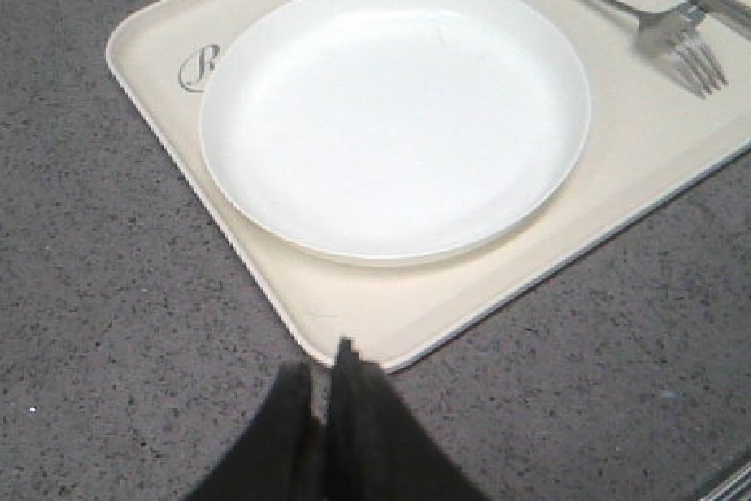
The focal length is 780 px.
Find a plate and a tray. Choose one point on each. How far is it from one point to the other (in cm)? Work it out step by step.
Plate: pixel (392, 118), depth ≈ 38.9 cm
Tray: pixel (657, 138), depth ≈ 36.4 cm
Difference across the image ≈ 12.1 cm
Depth difference = 38.9 - 36.4 = 2.5 cm
Total distance = √(difference across the image² + depth difference²) = √(12.1² + 2.5²) = 12.4 cm
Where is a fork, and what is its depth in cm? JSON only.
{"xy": [666, 32], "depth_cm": 38.3}
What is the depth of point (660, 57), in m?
0.39
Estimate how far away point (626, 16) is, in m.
0.41
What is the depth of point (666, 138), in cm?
36.3
